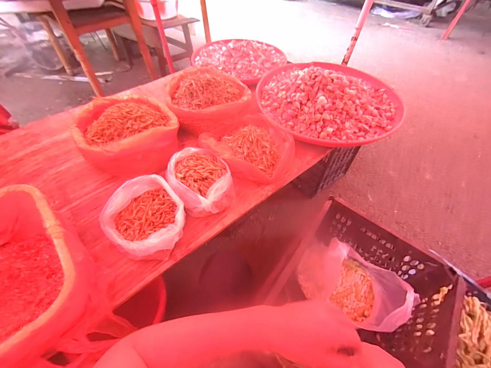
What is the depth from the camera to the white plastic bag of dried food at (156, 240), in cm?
59.5
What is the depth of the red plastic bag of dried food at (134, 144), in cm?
75.9
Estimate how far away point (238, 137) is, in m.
0.73
